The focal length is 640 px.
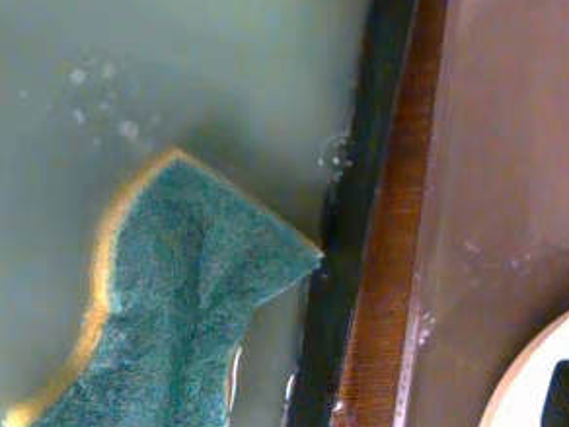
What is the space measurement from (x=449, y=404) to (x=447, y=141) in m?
0.111

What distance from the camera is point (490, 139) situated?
0.266 meters

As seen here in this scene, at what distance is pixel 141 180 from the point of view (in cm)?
22.9

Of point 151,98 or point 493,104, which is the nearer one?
point 151,98

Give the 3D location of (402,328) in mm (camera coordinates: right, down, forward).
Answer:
(47, 47, 267)

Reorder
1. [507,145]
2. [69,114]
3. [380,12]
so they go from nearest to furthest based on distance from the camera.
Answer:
[69,114]
[380,12]
[507,145]

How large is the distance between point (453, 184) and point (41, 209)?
0.531 ft

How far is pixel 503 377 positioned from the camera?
0.275m

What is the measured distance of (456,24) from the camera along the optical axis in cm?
25.6

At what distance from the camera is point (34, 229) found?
22.3 cm

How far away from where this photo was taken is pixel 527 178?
27.2 cm

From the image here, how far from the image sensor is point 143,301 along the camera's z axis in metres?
0.212

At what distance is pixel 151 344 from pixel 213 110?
87mm

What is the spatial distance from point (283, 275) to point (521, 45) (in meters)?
0.139

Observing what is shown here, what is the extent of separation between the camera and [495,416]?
269mm

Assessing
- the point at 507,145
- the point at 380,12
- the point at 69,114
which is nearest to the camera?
the point at 69,114

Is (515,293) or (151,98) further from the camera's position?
(515,293)

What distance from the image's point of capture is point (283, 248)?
0.225m

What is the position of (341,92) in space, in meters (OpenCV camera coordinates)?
(0.022, -0.047, 0.246)

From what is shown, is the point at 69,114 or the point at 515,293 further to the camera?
the point at 515,293

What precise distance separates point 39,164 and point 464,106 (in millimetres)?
168

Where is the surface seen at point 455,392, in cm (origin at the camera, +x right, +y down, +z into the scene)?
(7.1, 7.5, 27.7)

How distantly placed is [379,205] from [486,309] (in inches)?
2.60
